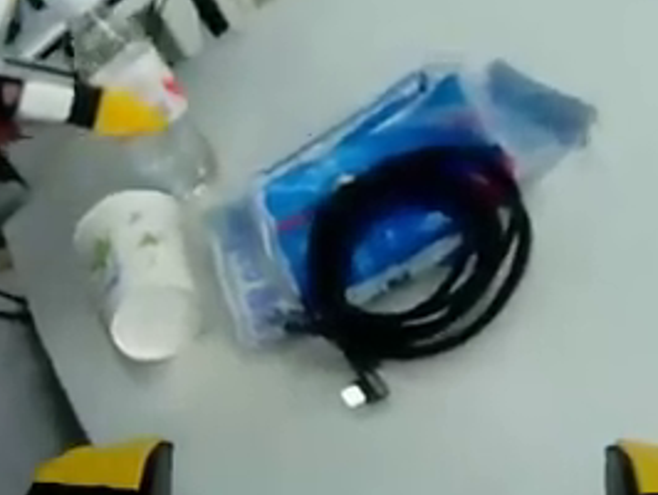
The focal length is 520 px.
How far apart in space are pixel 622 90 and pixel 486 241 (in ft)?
0.512

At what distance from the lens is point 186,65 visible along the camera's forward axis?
1.991ft

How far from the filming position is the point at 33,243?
1.496 ft

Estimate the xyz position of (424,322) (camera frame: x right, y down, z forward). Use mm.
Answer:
(39, 31, 211)

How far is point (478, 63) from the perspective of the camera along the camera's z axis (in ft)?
1.176

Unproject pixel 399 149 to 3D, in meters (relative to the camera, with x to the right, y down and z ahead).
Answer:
(0.038, -0.052, 0.274)

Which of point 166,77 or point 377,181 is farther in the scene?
point 166,77

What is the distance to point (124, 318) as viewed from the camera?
0.254 m

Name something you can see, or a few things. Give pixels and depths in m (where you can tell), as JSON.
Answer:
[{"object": "cable", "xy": [419, 251]}, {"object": "bottle", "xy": [166, 147], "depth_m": 0.345}, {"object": "cup", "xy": [132, 275], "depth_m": 0.256}, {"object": "packet", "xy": [414, 120], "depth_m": 0.273}]

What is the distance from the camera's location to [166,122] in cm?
32.9

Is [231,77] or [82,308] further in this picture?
[231,77]

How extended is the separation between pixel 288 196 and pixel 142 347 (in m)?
0.114

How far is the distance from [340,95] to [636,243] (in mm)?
261

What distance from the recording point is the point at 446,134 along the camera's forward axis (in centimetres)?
26.6

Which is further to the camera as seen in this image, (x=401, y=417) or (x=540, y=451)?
(x=401, y=417)

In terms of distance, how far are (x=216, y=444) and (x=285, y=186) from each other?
132 mm

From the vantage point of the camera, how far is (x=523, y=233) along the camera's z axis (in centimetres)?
22.0

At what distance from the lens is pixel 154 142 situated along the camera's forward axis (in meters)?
0.338
